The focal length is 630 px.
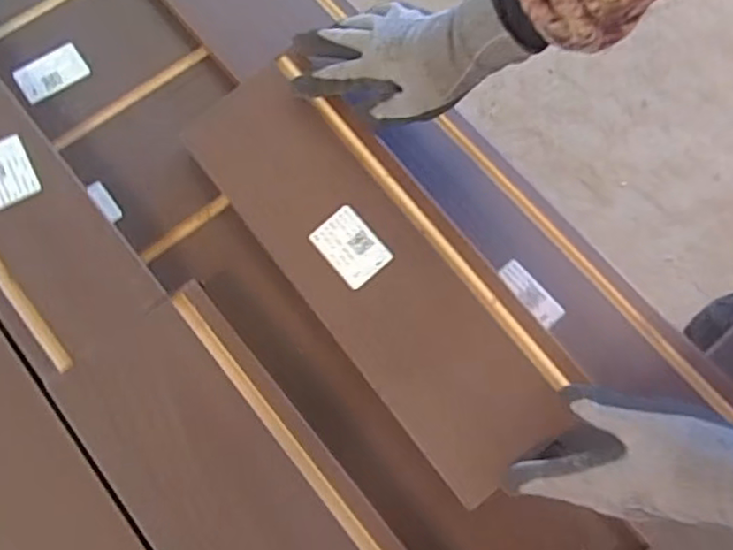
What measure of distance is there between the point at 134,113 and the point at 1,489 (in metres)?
0.351

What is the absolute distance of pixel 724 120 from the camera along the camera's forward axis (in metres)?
1.232

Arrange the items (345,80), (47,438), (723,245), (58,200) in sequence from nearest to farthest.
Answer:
(345,80) → (58,200) → (47,438) → (723,245)

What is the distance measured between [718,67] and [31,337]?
127.0 centimetres

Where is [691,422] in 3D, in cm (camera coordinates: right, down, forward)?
(18.4, 8.3, 34.8)

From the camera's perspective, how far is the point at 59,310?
0.513 meters

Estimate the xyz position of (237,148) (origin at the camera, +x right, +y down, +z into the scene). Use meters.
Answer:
(-0.111, -0.109, 0.553)

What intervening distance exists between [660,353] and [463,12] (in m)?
0.301

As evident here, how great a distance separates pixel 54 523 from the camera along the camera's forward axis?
56.8 centimetres

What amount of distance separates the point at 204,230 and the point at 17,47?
0.889ft

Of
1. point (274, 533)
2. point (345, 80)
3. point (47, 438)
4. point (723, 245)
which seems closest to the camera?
point (274, 533)

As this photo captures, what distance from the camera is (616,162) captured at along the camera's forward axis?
3.778ft

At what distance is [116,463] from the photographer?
46.6 centimetres

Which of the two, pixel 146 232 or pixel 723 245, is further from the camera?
pixel 723 245

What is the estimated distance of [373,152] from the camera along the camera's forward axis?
52.2cm

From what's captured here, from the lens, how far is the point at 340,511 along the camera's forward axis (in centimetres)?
45.9

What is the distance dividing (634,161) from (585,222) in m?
0.154

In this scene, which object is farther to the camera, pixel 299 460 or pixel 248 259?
pixel 248 259

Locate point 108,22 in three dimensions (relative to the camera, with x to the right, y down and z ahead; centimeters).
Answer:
(-24.9, -24.5, 62.7)

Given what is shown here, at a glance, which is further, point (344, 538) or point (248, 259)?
point (248, 259)

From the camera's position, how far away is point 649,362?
49.2 centimetres

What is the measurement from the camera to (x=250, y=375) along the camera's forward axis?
1.635 ft

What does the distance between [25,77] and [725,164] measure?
1107 millimetres
